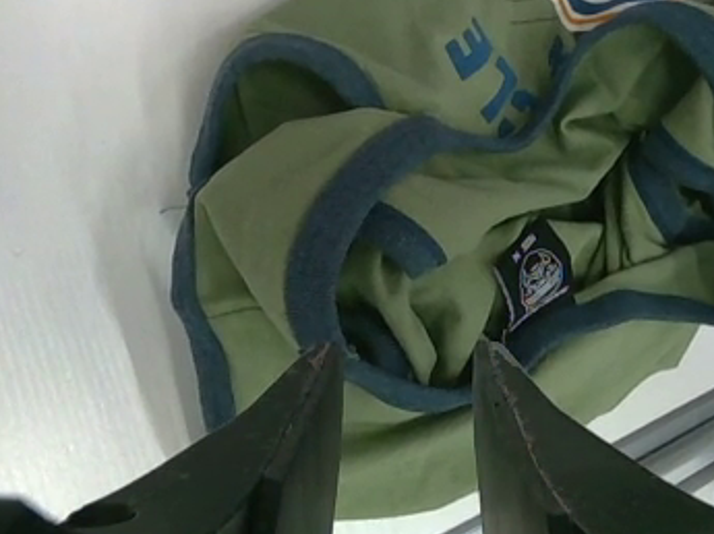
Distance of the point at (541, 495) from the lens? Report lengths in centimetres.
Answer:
7.9 centimetres.
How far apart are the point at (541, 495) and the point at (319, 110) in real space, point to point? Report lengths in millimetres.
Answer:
226 millimetres.
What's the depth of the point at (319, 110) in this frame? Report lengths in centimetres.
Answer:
28.9 centimetres.
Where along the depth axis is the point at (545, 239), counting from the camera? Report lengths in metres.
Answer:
0.312 metres.
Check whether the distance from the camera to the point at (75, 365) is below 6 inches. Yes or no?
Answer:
No.
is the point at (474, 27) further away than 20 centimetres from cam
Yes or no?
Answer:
Yes.
